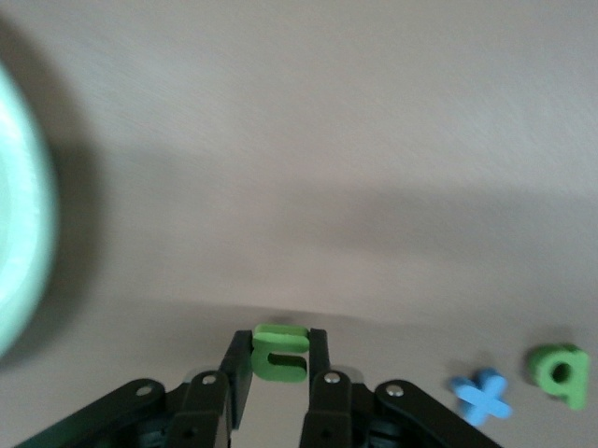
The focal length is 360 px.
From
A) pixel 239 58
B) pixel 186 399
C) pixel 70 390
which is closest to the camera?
pixel 186 399

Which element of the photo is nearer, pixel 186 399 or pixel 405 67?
pixel 186 399

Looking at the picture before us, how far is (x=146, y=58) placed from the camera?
15.9cm

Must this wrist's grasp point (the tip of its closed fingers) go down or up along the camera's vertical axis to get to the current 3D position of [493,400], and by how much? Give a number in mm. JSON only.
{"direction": "down", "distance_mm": 25}

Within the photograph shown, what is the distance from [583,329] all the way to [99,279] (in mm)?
243

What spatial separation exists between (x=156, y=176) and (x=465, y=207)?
14.6 cm

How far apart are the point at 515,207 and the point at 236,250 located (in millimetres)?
134

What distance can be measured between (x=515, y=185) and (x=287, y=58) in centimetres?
12.0

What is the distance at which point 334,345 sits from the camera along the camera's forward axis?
184mm

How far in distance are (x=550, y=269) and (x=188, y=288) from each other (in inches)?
7.00

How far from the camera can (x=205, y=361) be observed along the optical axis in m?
0.186

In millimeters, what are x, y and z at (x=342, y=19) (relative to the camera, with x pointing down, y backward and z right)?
(-90, -155, 17)

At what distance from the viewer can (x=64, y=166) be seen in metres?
0.167

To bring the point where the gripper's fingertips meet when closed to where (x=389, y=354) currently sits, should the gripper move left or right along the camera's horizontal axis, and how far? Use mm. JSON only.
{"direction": "right", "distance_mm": 55}

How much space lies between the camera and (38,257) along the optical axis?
0.485 feet

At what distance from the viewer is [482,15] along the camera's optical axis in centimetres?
15.4

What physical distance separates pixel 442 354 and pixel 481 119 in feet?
0.382

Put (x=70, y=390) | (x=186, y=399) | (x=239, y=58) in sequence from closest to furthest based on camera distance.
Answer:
(x=186, y=399) < (x=239, y=58) < (x=70, y=390)

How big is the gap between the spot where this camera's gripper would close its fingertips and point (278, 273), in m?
0.042

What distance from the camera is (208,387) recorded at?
11.3cm

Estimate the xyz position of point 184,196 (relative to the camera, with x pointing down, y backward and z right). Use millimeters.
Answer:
(-15, -170, -55)

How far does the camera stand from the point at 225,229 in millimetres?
173

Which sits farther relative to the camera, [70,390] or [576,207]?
[70,390]

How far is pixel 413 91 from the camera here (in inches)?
6.31

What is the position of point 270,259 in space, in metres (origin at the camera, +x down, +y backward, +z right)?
(0.015, -0.175, -0.015)

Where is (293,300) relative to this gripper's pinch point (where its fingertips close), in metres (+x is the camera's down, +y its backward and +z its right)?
(-0.027, -0.015, 0.006)
